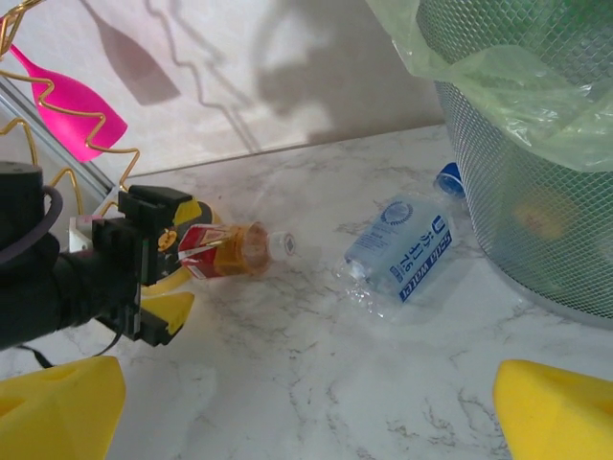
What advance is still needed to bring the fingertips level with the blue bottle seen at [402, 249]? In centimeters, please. 20.1 cm
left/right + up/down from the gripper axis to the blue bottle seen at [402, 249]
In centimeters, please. right: 7.5 cm; down: 6.6 cm
